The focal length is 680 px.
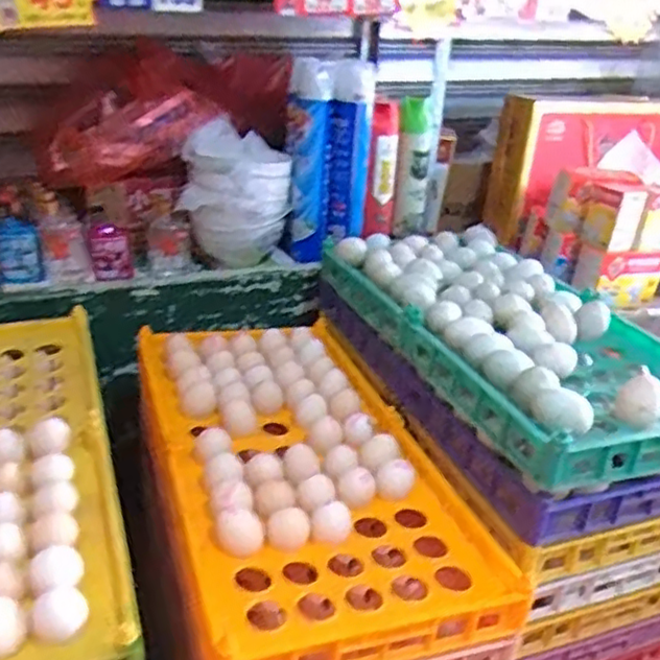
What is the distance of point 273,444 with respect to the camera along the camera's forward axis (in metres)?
0.82

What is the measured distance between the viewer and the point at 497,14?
4.068 ft

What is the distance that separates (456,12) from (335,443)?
2.754 feet

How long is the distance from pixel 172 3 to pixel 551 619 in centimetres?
98.3

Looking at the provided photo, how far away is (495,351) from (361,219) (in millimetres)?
565

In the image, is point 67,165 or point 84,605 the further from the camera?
point 67,165

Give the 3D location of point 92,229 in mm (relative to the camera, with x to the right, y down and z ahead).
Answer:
(-385, -162, 1098)

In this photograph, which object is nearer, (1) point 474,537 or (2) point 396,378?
(1) point 474,537

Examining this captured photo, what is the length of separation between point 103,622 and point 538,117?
116.2 cm

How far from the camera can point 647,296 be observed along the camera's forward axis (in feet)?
3.89

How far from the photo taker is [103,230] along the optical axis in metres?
1.09

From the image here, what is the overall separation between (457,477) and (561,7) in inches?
36.08

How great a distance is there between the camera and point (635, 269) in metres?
1.16

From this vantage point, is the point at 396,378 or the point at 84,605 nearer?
the point at 84,605

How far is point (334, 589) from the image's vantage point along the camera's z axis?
62.1 cm

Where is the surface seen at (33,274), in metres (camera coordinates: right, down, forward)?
(-0.484, -0.091, 1.099)

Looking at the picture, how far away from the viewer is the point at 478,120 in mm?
1570

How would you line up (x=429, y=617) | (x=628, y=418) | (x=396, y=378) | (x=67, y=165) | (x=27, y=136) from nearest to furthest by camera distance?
(x=429, y=617) → (x=628, y=418) → (x=396, y=378) → (x=67, y=165) → (x=27, y=136)

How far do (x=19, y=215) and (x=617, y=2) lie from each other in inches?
44.87

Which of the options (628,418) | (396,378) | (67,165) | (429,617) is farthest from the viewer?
(67,165)

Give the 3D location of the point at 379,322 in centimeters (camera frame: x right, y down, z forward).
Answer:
(6.7, -1.0, 92.1)

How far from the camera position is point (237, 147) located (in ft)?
3.79

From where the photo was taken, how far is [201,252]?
1.21 meters
